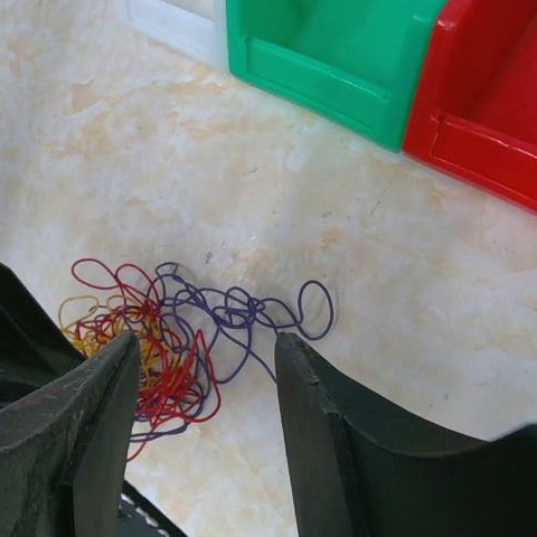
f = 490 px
**fingertips to the right of the green bin at (324,33)?
A: Yes
B: No**
B

**Can you tell me whether moving the gripper 9.5 cm forward would bring its fingertips beyond the green bin at (324,33)?
A: No
B: Yes**
A

